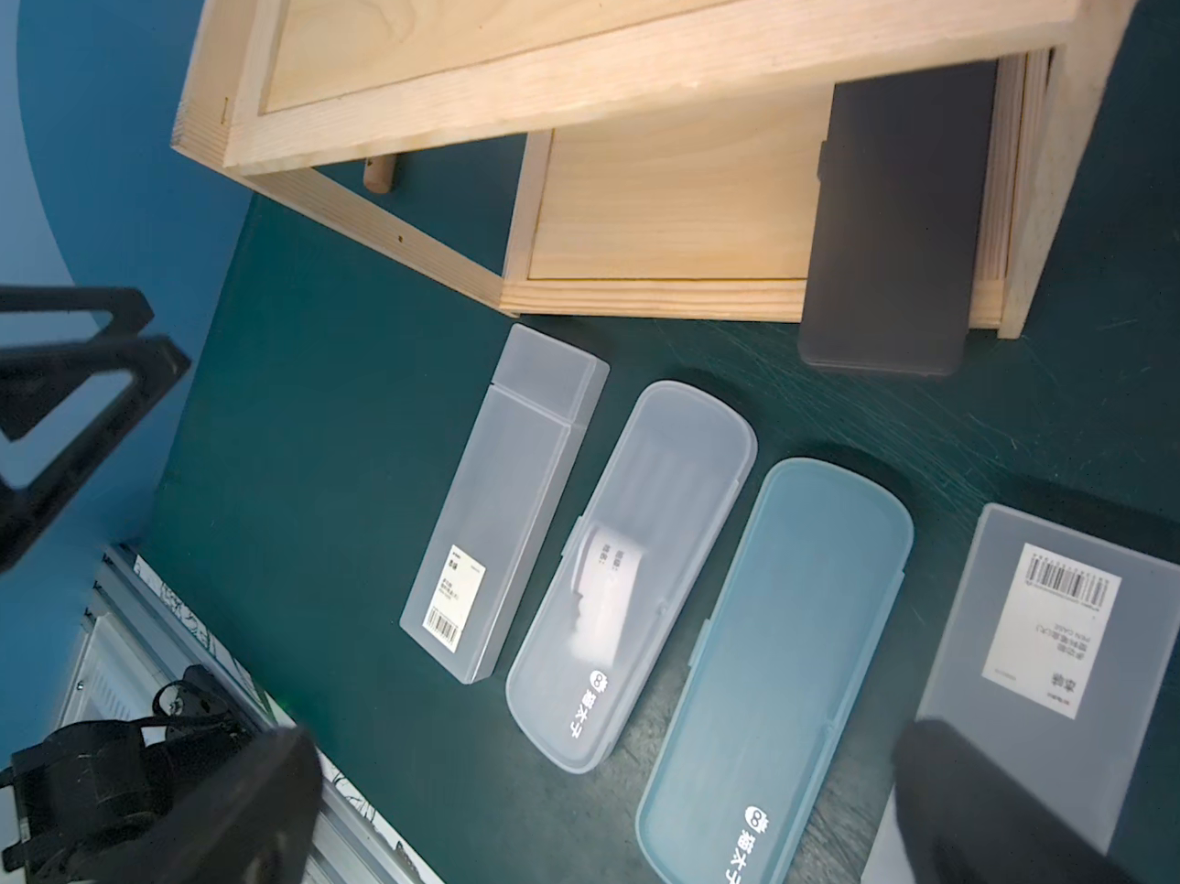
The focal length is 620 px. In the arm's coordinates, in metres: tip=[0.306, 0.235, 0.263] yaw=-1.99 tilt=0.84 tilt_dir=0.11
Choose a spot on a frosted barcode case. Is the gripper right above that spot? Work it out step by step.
Frosted barcode case: at (539, 401)
Going straight down, the gripper lands at: (835, 643)
Offset right in the image ~ -0.173 m
Offset up in the image ~ 0.132 m
Image right, in the arm's axes = (cos(yaw), sin(yaw)) = (cos(-1.99), sin(-1.99)) = (-0.407, -0.913)
Image up, in the arm's axes = (-sin(yaw), cos(yaw)) = (0.913, -0.407)
Move = offset right * image right + offset up * image up = -0.173 * (-0.407, -0.913) + 0.132 * (0.913, -0.407) = (0.191, 0.104) m
New position = tip + move = (0.306, 0.235) + (0.191, 0.104) = (0.497, 0.339) m
Distance to move = sqrt(0.191**2 + 0.104**2) = 0.217 m
Lined up (within 0.02 m)? 0.217 >= 0.02, so no
